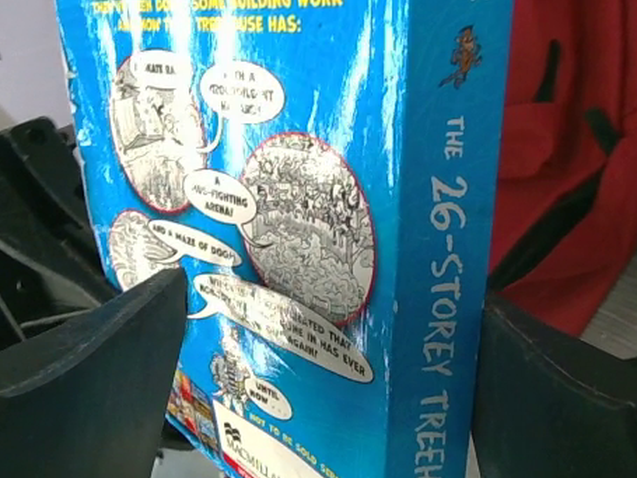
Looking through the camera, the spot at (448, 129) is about 3.9 inches away.
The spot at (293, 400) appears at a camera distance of 5.6 inches.
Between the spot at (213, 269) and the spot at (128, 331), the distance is 1.9 inches.
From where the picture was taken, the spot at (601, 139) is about 12.8 inches away.
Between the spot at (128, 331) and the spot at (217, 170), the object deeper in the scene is the spot at (217, 170).
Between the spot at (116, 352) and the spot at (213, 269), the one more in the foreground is the spot at (116, 352).
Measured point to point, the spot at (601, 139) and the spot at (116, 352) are 12.4 inches apart.
